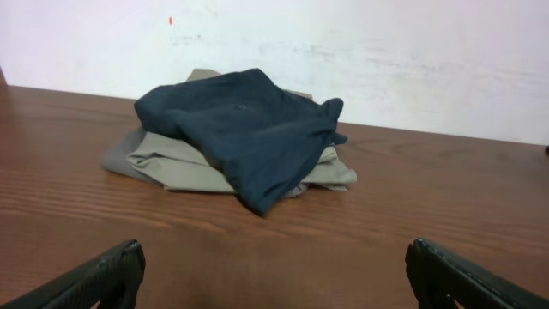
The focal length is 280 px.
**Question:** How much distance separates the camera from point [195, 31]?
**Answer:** That's 521 millimetres.

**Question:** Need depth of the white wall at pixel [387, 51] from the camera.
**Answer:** 540 millimetres from the camera.

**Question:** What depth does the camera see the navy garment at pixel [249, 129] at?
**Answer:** It's 376 millimetres away.

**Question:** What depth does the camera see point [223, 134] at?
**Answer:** Maybe 350 millimetres.

